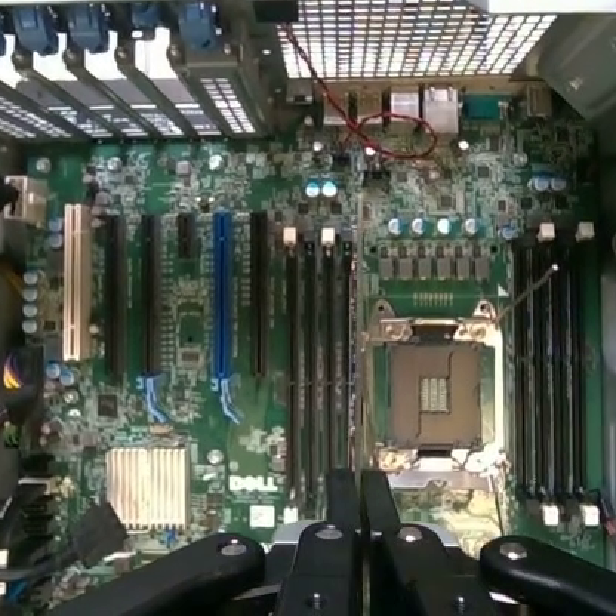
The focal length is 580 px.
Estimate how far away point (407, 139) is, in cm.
32.9
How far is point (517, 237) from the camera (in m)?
0.319
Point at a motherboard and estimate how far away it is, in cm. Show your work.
Pixel: (259, 316)
Edge pixels: (47, 362), (598, 323)
Apparent span = sqrt((598 - 47)^2 + (362 - 323)^2) = 552 px
Real span ≈ 30.8 cm
Depth = focal length * real span / apparent span = 580 * 30.8 / 552 = 32.4 cm
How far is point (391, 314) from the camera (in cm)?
32.6
